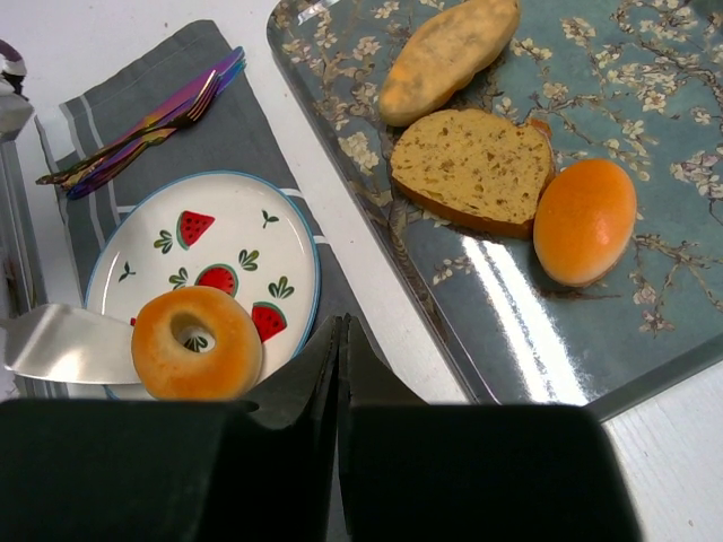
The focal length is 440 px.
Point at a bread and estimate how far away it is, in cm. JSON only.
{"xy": [589, 206], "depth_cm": 26.4}
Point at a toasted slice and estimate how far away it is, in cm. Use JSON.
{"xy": [476, 168], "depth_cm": 31.3}
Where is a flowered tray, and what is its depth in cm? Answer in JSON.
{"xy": [624, 78], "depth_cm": 33.2}
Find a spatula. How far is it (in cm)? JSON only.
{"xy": [61, 343], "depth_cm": 31.3}
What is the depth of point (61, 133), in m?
0.451
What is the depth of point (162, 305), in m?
0.320
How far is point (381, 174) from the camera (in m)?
0.359
